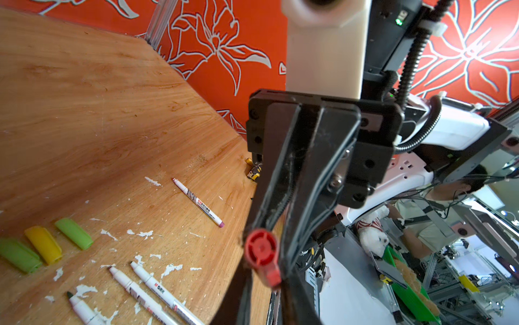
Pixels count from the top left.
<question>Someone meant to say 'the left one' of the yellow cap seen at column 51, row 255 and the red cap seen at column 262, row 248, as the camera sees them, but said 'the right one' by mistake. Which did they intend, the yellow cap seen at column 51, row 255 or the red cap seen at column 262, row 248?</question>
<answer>the yellow cap</answer>
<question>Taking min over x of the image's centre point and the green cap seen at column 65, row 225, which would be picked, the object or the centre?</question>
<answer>the object</answer>
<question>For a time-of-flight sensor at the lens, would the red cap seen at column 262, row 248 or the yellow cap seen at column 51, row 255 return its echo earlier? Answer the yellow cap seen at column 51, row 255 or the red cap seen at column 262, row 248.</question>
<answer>the red cap</answer>
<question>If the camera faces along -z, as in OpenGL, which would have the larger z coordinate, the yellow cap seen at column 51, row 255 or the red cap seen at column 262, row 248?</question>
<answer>the red cap</answer>
